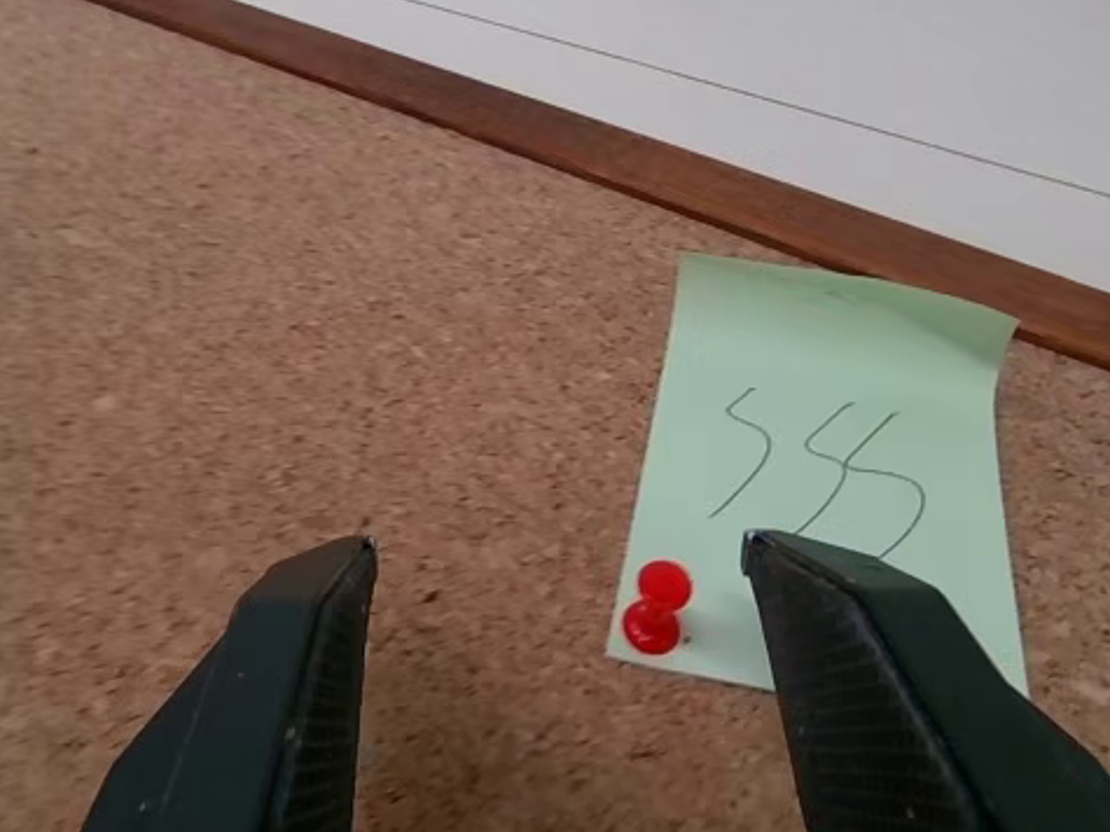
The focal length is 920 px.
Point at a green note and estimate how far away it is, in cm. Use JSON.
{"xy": [833, 470], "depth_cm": 13.5}
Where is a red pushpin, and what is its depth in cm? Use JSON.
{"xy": [657, 604], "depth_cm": 10.9}
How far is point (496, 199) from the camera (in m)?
0.180
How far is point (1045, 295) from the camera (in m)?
0.159
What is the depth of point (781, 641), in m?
0.103
